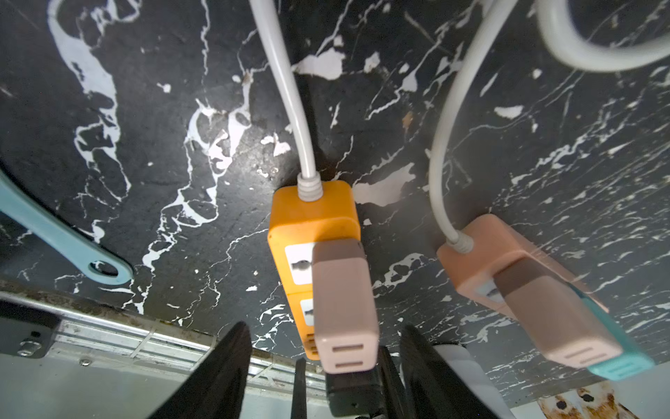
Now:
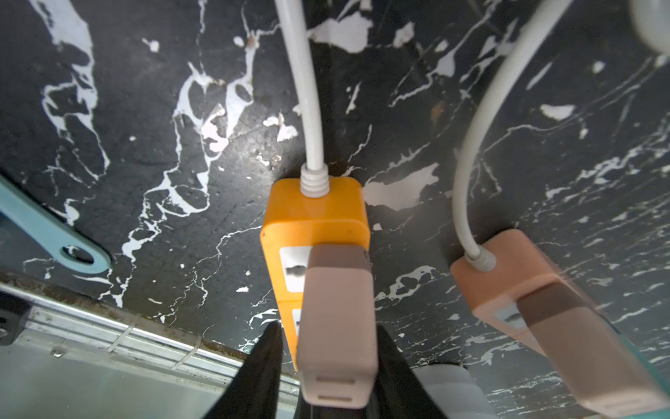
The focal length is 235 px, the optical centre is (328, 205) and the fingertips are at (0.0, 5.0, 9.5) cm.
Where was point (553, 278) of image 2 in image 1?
[522, 253]
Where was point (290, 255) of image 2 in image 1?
[294, 252]
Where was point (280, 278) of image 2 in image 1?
[287, 273]
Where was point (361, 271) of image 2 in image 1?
[357, 259]
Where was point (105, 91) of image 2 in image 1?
[126, 127]
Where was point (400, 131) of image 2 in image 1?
[377, 139]
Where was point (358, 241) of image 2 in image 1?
[352, 235]
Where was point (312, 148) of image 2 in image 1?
[305, 159]
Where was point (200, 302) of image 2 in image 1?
[213, 304]
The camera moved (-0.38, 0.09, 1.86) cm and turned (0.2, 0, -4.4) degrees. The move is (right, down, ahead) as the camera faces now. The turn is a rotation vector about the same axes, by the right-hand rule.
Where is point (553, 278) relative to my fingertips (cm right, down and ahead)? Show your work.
Match in image 1: (522, 253)
Lens distortion: small
Without the rotation = (522, 253) rotated by (-0.2, 0, 4.4) degrees = (518, 269)
Parallax in x = 518 - 553 = -35 px
Pixels from centre = 518 - 328 = 190 px
Depth = (focal length × move right - pixels from centre × move ahead) / parallax = (235 × (-0.38) - 190 × 1.86) / (-35) = (-89.3 - 353.4) / (-35) = -442.7 / (-35) = 12.6 cm
Right of the camera ≈ 12.2 cm
Down from the camera ≈ 3.7 cm
Offset = (right, down, depth) - fingertips = (12.2, 3.7, 12.6) - (0.0, 5.0, 9.5) = (12.2, -1.3, 3.1) cm
Between the fingers? no
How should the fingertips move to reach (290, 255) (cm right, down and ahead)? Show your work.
Match in image 1: (294, 252)
Lens distortion: small
Without the rotation = (294, 252) rotated by (-0.2, 0, 4.4) degrees = (290, 250)
Parallax in y = 250 - 255 = -5 px, too small to triangulate
Estimated depth ≈ 10.8 cm
Right of the camera = (x - centre x) × depth / focal length = (290 - 328) × 10.8 / 235 = -1.7 cm
Down from the camera = (y - centre y) × depth / focal length = (255 - 205) × 10.8 / 235 = 2.3 cm
Offset = (right, down, depth) - fingertips = (-1.7, 2.3, 10.8) - (0.0, 5.0, 9.5) = (-1.7, -2.7, 1.3) cm
Between the fingers? no
